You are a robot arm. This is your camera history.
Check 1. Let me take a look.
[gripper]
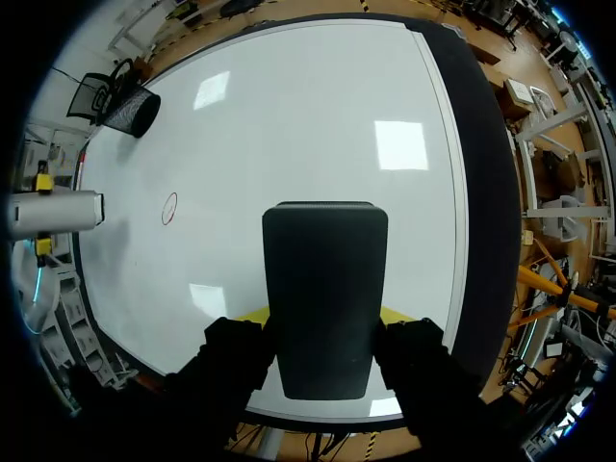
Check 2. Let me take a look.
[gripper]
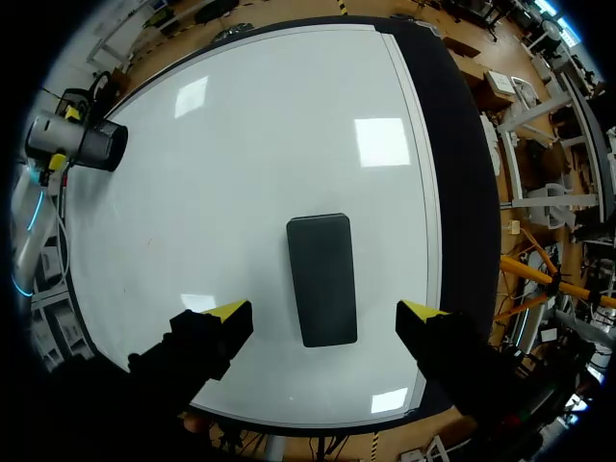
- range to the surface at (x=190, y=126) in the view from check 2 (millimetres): 183
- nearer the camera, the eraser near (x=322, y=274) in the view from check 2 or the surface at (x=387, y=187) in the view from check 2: eraser near (x=322, y=274) in the view from check 2
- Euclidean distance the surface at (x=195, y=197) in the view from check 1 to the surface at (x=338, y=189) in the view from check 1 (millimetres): 161
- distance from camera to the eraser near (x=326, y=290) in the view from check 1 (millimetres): 81
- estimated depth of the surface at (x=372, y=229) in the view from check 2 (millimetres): 182
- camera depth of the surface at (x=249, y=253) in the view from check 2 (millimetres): 189
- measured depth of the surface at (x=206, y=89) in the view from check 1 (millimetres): 194
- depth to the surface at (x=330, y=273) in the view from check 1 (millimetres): 80
